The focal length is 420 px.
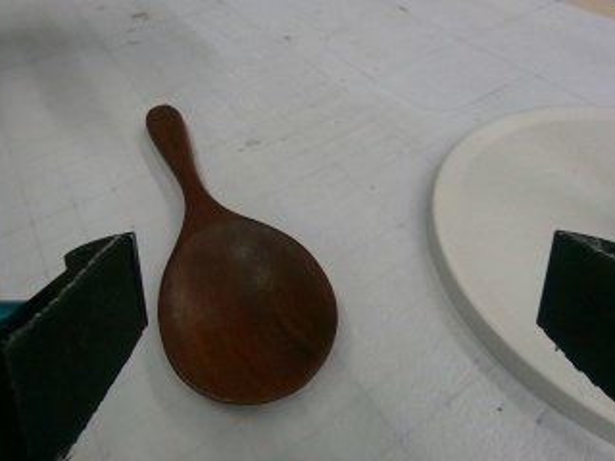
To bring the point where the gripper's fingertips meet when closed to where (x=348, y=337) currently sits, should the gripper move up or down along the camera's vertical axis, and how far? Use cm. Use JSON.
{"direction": "down", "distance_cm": 4.0}

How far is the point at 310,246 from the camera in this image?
8.40 inches

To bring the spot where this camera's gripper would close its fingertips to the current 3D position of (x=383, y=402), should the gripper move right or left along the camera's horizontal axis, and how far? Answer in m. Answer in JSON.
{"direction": "right", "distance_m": 0.024}

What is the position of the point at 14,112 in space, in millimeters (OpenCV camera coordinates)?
(-218, -88, 302)

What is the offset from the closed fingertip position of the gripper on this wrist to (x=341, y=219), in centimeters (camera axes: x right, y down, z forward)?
(1.2, -1.2, 11.2)

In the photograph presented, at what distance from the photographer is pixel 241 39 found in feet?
1.196

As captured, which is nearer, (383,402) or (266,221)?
(383,402)

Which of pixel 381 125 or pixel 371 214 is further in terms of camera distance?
pixel 381 125

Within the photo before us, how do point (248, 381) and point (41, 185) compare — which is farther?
point (41, 185)

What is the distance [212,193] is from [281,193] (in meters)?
0.040

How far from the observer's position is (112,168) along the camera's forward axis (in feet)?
0.846

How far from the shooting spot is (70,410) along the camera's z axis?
0.064 m

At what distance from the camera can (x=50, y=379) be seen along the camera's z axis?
2.37 inches

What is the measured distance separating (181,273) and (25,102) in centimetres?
23.2

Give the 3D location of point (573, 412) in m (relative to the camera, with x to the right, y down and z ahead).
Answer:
(0.098, 0.067, 0.155)

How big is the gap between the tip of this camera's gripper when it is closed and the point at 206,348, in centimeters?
7.9

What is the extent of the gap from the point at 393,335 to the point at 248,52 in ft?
0.889

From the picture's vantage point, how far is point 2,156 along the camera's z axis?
0.881 feet

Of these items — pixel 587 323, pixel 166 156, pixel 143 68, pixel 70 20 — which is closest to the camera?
pixel 587 323

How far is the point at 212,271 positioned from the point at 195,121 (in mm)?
141

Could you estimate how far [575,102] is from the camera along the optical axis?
288 mm

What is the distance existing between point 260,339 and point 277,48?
0.271m

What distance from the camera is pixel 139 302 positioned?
0.293ft

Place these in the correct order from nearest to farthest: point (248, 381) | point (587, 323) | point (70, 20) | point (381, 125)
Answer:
1. point (587, 323)
2. point (248, 381)
3. point (381, 125)
4. point (70, 20)

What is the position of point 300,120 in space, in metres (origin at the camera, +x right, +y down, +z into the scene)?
(-0.005, -0.075, 0.285)

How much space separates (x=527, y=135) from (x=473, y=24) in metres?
0.173

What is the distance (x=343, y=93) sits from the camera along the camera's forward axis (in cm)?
30.4
